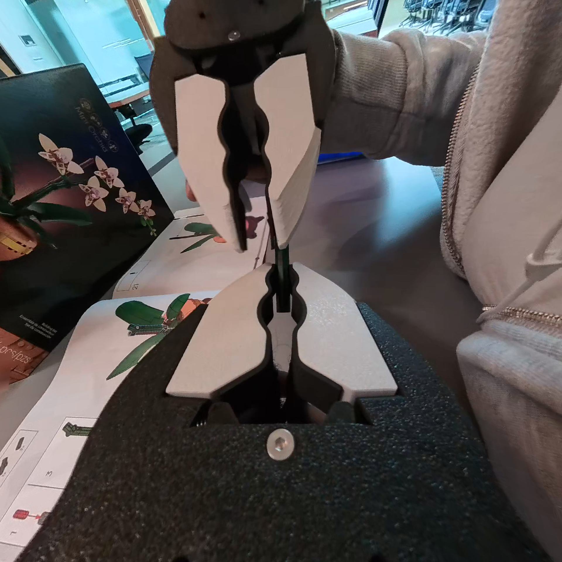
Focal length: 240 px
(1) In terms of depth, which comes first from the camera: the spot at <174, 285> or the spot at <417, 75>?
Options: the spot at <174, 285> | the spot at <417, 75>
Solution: the spot at <417, 75>
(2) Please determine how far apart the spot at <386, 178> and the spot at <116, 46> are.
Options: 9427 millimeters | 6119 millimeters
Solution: 6119 millimeters
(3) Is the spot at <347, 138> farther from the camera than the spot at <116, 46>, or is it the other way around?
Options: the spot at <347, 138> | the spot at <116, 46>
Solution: the spot at <116, 46>
